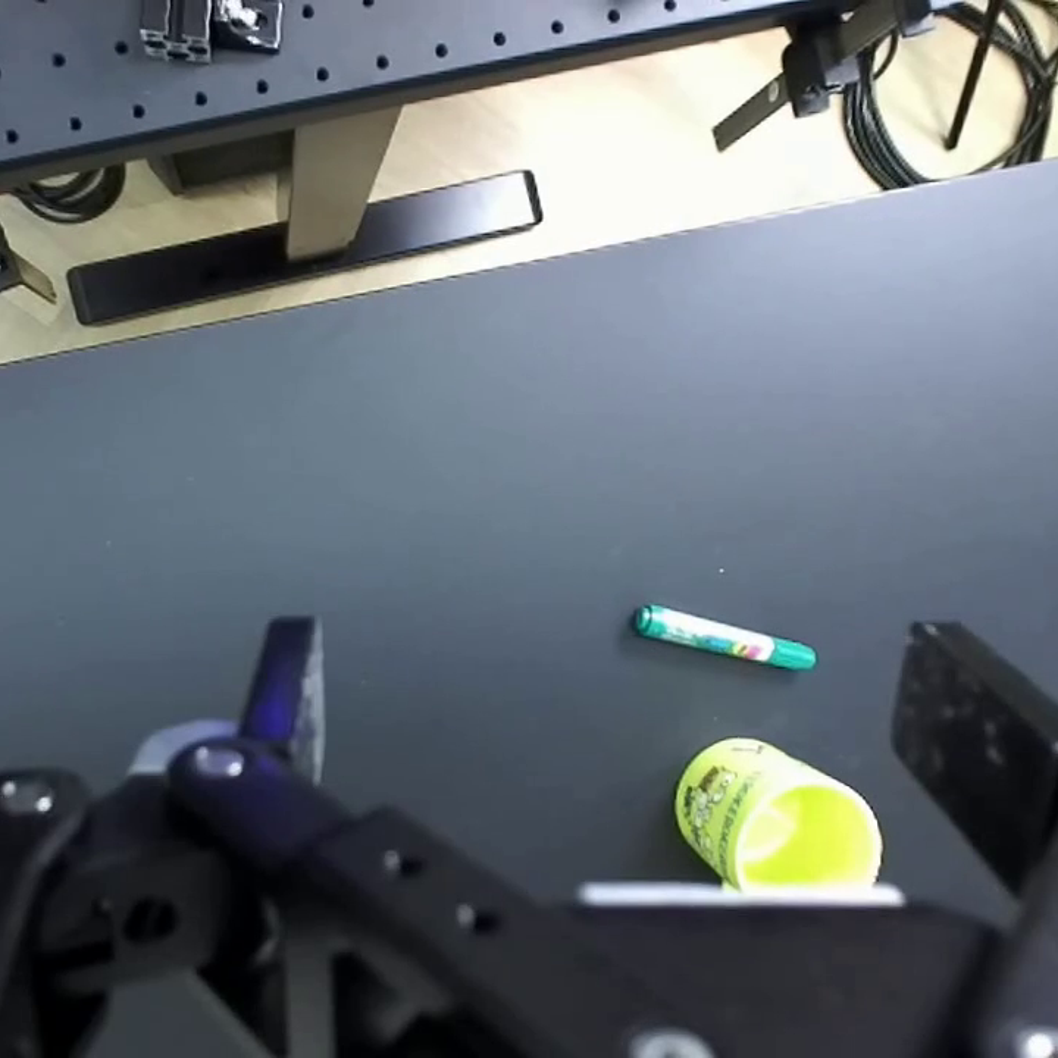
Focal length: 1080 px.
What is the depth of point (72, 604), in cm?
63.7
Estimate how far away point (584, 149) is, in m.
1.422
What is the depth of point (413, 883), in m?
0.089
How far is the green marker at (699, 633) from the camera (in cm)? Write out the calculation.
Real size ≈ 12.2 cm
Edge pixels: (636, 617), (815, 662)
Apparent size = √((815 − 636)² + (662 − 617)²) = 185 px
Distance from the camera = focal length × real size ÷ apparent size = 1080 × 12.2 ÷ 185 = 71.2 cm
